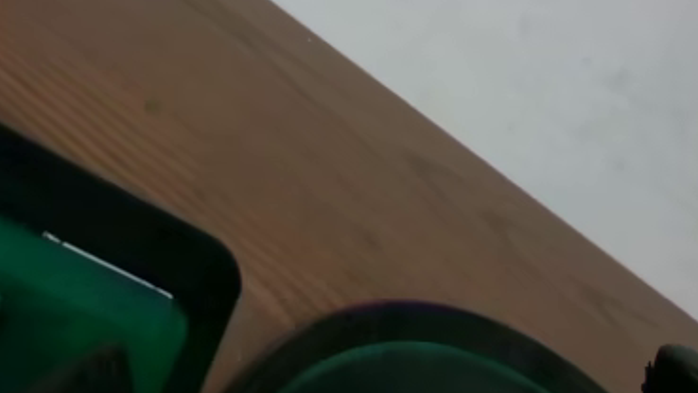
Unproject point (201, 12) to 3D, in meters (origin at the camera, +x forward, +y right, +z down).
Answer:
(0.526, -0.126, -0.158)

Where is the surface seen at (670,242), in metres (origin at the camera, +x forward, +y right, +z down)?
(0.602, 0.325, 0.047)

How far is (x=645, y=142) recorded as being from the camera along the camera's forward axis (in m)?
0.566

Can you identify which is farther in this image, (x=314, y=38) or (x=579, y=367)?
(x=314, y=38)

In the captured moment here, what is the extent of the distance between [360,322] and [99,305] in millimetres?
139

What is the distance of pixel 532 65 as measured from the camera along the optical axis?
569mm

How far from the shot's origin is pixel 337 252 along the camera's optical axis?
0.399 m

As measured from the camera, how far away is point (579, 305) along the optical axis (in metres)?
0.514

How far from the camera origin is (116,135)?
366 mm

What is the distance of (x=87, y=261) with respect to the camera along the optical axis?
29.0 centimetres

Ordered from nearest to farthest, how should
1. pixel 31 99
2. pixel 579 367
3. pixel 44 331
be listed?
pixel 44 331, pixel 31 99, pixel 579 367

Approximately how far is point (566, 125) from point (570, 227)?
0.357 feet

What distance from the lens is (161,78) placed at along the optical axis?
0.429 meters

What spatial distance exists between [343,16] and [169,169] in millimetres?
306

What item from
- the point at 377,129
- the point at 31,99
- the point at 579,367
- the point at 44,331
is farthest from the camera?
the point at 377,129

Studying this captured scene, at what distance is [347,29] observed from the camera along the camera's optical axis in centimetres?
61.2

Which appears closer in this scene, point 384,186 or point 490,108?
point 384,186

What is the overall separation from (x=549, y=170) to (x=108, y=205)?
1.479ft

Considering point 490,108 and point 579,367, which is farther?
point 490,108

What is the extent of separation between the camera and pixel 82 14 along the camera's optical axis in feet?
1.420

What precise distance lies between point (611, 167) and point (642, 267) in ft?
0.388

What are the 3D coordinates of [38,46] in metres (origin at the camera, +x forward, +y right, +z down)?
(0.384, -0.190, -0.093)

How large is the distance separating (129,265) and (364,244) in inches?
6.56
